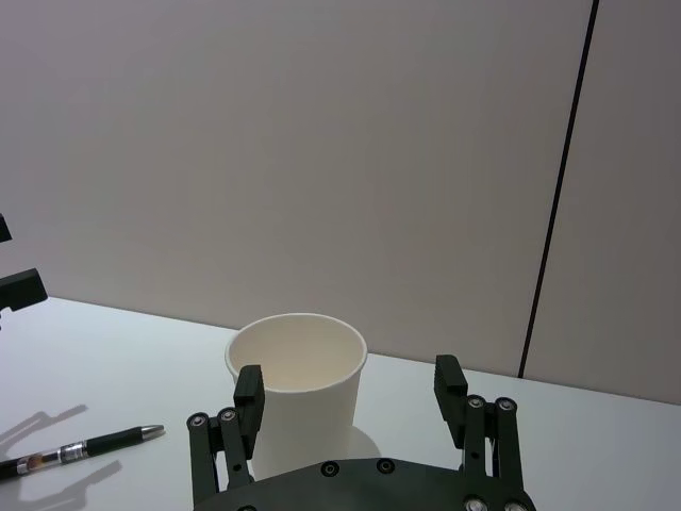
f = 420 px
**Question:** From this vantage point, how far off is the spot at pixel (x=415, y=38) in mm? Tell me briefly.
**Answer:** Around 338 mm.

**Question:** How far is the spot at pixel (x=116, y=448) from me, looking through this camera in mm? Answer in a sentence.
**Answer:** The spot at pixel (x=116, y=448) sits about 330 mm away.

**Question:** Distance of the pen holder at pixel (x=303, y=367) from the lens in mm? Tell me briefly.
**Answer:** About 321 mm from the camera.

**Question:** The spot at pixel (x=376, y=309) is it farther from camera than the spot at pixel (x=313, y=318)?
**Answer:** yes

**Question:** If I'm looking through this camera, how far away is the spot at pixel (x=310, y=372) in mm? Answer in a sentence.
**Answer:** The depth is 321 mm.

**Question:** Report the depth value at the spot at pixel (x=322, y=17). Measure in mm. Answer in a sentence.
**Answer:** It's 352 mm away.

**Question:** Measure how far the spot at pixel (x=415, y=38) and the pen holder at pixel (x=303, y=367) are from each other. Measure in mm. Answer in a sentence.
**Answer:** That's roughly 277 mm.

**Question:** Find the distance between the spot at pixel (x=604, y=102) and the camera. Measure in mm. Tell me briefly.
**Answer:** Close to 317 mm.

